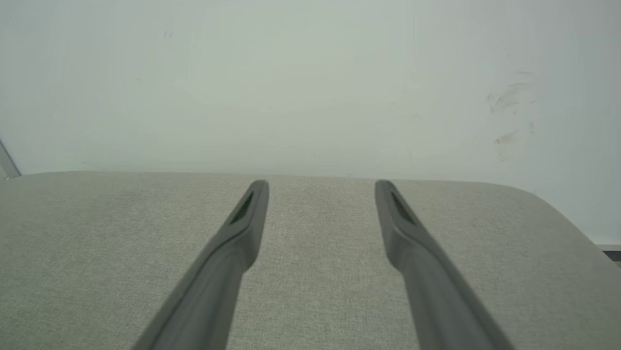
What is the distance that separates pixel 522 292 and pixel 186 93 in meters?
0.71

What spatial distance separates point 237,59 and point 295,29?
0.14 m

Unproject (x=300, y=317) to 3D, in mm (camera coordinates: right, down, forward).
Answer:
(-9, 131, 247)

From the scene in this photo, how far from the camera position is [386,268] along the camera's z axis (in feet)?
0.96

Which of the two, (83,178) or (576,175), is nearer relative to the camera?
(83,178)

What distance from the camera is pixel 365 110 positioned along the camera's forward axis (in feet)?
1.98

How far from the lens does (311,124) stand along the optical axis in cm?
63.5

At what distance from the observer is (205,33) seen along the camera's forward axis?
0.57 meters

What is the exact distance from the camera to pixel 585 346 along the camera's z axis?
0.21 metres

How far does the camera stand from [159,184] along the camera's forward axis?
489mm

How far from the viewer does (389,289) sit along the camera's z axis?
0.27m

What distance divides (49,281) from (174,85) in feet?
1.56

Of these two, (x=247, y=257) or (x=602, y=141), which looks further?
(x=602, y=141)

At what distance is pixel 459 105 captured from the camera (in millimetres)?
572

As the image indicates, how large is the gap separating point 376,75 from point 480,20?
21.9 centimetres

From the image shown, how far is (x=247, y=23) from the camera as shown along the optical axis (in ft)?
1.81

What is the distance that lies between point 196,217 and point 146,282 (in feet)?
0.37

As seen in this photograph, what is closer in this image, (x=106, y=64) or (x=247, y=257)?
(x=247, y=257)

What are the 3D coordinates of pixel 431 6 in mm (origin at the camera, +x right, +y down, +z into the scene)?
(231, -324, 494)

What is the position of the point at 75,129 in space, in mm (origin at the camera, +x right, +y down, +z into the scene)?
(-649, -127, 729)

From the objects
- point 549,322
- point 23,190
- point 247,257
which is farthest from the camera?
point 23,190

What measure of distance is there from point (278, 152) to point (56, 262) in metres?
0.46

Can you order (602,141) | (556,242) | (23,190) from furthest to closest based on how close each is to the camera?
(602,141) → (23,190) → (556,242)
